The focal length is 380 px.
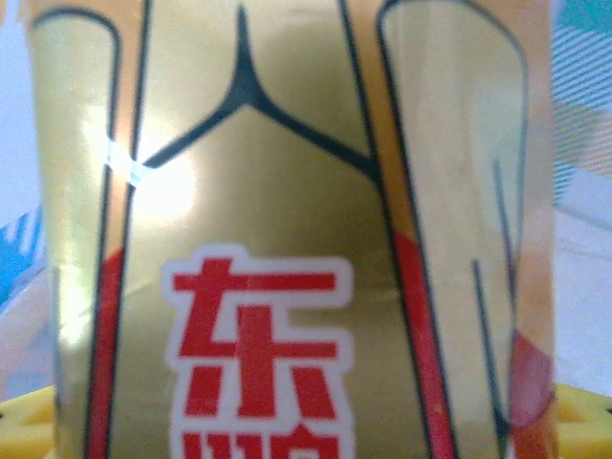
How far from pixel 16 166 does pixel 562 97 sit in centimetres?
58.2

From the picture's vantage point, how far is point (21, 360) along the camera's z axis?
0.211 meters

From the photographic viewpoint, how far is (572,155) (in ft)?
1.690

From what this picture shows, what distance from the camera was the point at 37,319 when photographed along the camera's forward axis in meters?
0.222

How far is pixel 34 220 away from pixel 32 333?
6.7cm

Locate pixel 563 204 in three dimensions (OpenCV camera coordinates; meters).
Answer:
(0.401, -0.041, 0.566)

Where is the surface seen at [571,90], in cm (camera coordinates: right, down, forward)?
(34.1, -17.7, 46.8)

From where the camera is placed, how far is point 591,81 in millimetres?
447

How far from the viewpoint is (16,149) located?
20.4cm

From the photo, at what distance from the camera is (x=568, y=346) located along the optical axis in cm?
44.2

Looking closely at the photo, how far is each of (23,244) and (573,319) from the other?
0.569 m

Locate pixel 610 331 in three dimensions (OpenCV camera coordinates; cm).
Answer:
(37.1, 12.0, 44.5)

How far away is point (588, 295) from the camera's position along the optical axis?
47.9 centimetres

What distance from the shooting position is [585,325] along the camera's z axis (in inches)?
17.89

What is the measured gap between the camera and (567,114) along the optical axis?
1.599ft
